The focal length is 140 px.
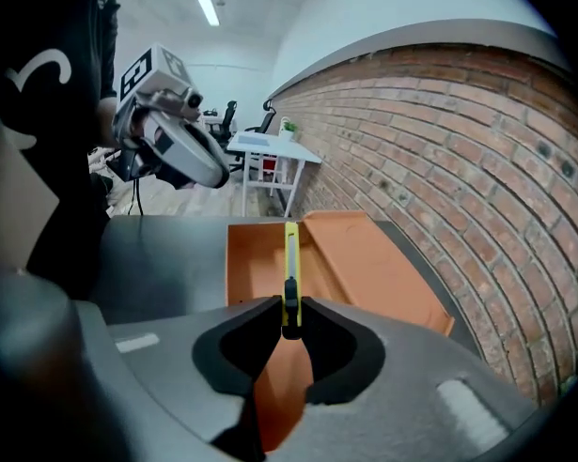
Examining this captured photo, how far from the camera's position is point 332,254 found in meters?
0.175

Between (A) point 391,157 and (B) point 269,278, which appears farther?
(A) point 391,157

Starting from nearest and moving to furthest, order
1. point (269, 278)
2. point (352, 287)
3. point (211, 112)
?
1. point (352, 287)
2. point (269, 278)
3. point (211, 112)

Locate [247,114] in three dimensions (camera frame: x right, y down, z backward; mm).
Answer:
(-985, -2754, -2710)

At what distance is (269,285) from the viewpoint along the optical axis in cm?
19.9

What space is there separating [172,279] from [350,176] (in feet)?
2.446

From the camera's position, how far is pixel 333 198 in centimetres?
76.7

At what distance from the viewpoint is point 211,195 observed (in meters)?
1.469

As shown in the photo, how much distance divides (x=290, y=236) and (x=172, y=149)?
145mm

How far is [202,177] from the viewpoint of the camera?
4.81 inches

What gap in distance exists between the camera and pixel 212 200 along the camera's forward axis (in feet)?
4.657

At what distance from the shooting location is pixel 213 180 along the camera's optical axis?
0.424 ft

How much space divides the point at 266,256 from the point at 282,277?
1.73 inches

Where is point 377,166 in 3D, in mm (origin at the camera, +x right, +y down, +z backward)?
(353, -258, -483)

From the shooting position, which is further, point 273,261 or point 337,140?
point 337,140

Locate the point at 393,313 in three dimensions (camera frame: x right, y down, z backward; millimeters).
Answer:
(116, 92, -124)

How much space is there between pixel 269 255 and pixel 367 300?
0.158 meters

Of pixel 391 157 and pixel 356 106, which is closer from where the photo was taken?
pixel 391 157

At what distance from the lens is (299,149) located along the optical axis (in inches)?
38.50

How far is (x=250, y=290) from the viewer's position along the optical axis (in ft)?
0.615

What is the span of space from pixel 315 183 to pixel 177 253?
0.915 meters

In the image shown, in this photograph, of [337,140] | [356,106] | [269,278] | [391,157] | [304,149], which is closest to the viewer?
[269,278]

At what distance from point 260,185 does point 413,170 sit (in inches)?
33.63
